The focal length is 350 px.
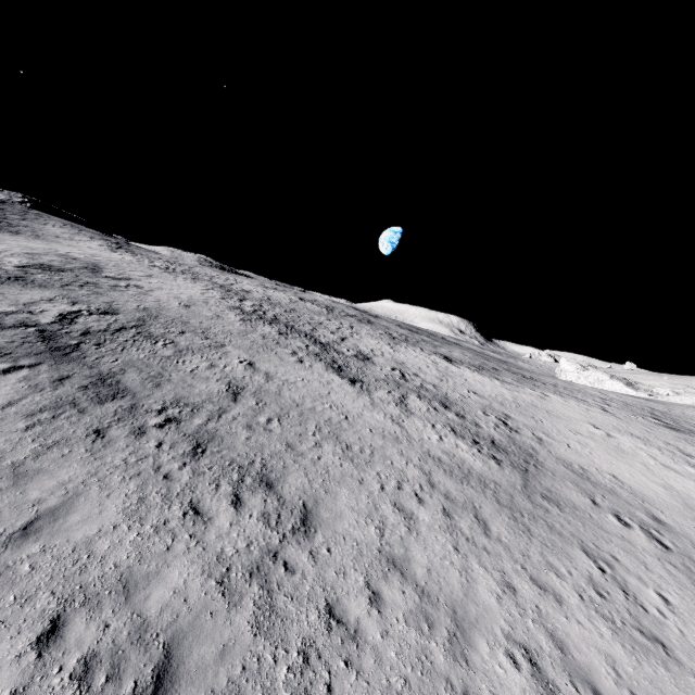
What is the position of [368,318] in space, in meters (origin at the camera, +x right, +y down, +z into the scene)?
(4.12, -5.60, 67.62)

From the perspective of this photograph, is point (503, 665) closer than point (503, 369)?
Yes

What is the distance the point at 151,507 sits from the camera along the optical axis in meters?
8.31

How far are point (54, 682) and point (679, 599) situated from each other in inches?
579

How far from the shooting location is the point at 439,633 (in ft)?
24.0

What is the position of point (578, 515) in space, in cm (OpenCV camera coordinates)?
(853, 620, 1284)

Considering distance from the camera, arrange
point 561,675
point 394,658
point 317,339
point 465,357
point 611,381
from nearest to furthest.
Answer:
point 394,658
point 561,675
point 317,339
point 465,357
point 611,381

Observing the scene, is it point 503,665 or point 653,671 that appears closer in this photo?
point 503,665

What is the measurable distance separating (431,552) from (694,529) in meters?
12.1

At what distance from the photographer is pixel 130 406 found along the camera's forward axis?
12.0m

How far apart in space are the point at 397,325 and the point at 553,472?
6215 cm

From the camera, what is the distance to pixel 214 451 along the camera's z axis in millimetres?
10969

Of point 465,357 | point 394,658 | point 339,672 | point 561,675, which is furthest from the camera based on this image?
point 465,357

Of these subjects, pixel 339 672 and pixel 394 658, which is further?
pixel 394 658

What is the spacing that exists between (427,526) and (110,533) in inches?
319

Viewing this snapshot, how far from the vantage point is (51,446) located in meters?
9.20

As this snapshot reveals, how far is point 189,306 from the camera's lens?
28.2m

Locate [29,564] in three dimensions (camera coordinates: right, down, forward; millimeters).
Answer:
(-5849, 3989, 6398)

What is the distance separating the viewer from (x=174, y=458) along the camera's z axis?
10.1 m

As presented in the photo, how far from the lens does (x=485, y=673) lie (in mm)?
6785

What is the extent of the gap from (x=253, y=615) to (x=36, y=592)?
3.75 meters

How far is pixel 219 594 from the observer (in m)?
6.86

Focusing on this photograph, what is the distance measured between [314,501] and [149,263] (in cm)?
5560
